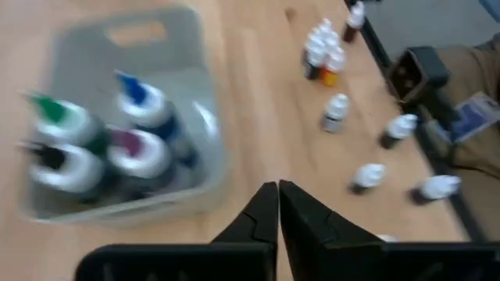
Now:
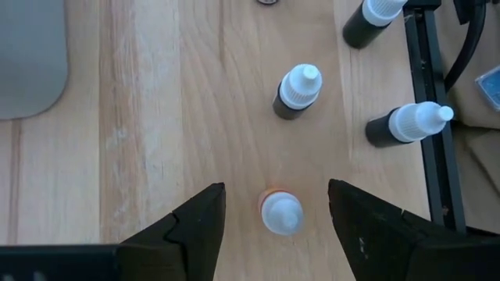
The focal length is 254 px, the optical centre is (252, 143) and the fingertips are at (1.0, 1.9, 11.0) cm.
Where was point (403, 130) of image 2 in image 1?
[431, 192]
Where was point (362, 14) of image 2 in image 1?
[387, 134]
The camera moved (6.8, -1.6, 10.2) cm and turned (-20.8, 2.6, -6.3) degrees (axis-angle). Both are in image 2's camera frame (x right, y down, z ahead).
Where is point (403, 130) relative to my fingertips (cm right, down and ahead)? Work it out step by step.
In image 1: (431, 192)
Lens distortion: small
Without the rotation = (431, 192) rotated by (20.8, -2.6, 6.3) degrees = (410, 117)
Shift in y = 117 - 130 = -13 px
Pixels from centre = 117 - 143 = -26 px
Depth = (focal length * move down - pixels from centre * move ahead) / shift = (254 * (-1.6) - (-26) * 10.2) / (-13) = (-406.4 - (-265.2)) / (-13) = -141.2 / (-13) = 10.9 cm
Right of the camera = (x - centre x) * depth / focal length = (403 - 252) * 10.9 / 254 = 6.5 cm
Down from the camera = (y - centre y) * depth / focal length = (130 - 143) * 10.9 / 254 = -0.6 cm
From the fingertips = (right, down, depth) - fingertips = (6.5, -0.6, 10.9) - (1.0, 1.9, 11.0) = (5.5, -2.5, -0.1) cm
Between the fingers? no
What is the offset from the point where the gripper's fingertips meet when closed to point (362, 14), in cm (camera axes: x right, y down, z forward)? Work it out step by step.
In image 1: (387, 134)
Lens distortion: small
Without the rotation = (387, 134) rotated by (20.8, -2.6, 6.3) degrees = (387, 53)
Shift in y = 53 - 14 = 39 px
Pixels from centre = 53 - 143 = -90 px
Depth = (focal length * move down - pixels from centre * move ahead) / shift = (254 * (-1.6) - (-90) * 10.2) / 39 = (-406.4 - (-918)) / 39 = 511.6 / 39 = 13.1 cm
Right of the camera = (x - centre x) * depth / focal length = (362 - 252) * 13.1 / 254 = 5.7 cm
Down from the camera = (y - centre y) * depth / focal length = (14 - 143) * 13.1 / 254 = -6.7 cm
From the fingertips = (right, down, depth) - fingertips = (5.7, -6.7, 13.1) - (1.0, 1.9, 11.0) = (4.7, -8.6, 2.1) cm
Between the fingers? no
